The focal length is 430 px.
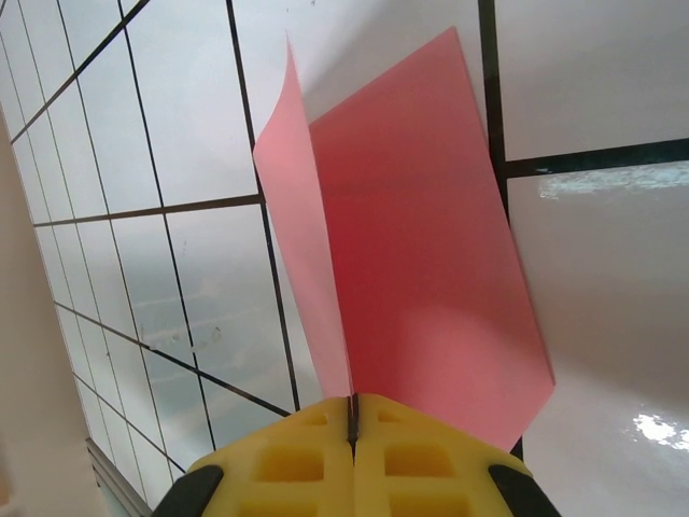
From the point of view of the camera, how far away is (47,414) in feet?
1.902

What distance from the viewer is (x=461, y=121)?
106 millimetres

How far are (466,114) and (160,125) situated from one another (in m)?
0.175

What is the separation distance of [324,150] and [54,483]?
2.288 feet

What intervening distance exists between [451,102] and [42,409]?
68.6cm

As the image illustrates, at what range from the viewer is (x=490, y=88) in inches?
3.89

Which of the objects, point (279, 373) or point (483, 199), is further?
point (279, 373)

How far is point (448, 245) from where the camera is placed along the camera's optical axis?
0.116m

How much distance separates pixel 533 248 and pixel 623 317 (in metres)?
0.024

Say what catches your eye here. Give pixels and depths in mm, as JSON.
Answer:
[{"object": "paper", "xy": [431, 237], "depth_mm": 119}]

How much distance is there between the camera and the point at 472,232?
0.110 m

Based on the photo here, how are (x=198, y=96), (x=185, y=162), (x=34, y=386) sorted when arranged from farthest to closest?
(x=34, y=386), (x=185, y=162), (x=198, y=96)

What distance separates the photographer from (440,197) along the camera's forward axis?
0.114 meters

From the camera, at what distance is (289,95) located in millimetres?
147

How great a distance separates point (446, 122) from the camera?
10.8 centimetres

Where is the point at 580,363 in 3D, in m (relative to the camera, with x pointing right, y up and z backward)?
(0.055, -0.024, -0.099)

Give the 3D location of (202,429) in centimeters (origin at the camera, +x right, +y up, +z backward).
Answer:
(-9.3, -11.0, -28.0)

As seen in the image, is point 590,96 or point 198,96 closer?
point 590,96
